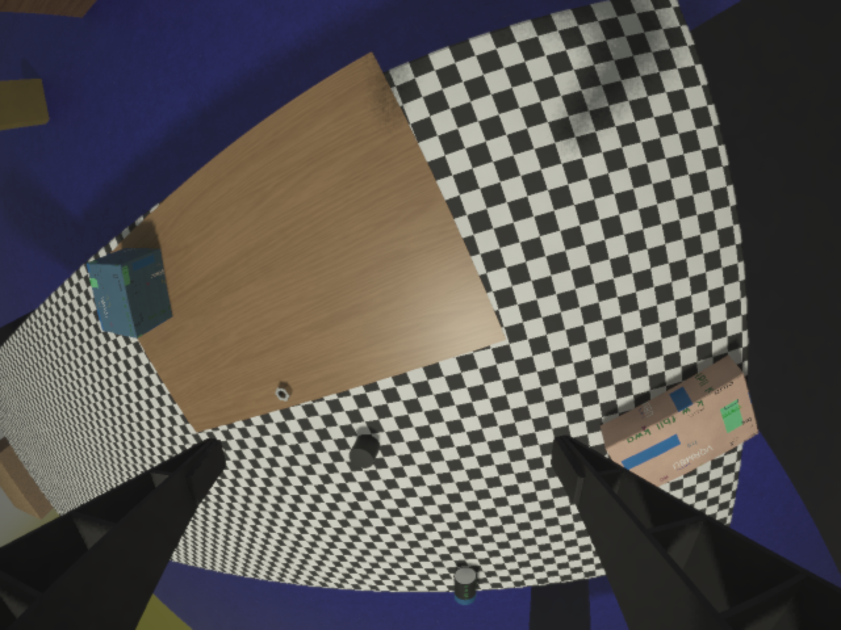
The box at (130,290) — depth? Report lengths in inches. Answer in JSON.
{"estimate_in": 11.7}
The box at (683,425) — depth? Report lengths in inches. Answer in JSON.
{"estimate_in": 10.1}
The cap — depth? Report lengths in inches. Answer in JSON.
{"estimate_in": 13.2}
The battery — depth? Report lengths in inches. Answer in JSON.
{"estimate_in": 15.1}
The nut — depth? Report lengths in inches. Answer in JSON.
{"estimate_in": 14.0}
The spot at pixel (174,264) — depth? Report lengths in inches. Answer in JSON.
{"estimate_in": 13.1}
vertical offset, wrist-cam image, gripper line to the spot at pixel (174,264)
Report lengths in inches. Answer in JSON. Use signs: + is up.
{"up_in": 1.6}
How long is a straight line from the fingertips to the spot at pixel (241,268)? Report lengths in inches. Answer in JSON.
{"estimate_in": 10.0}
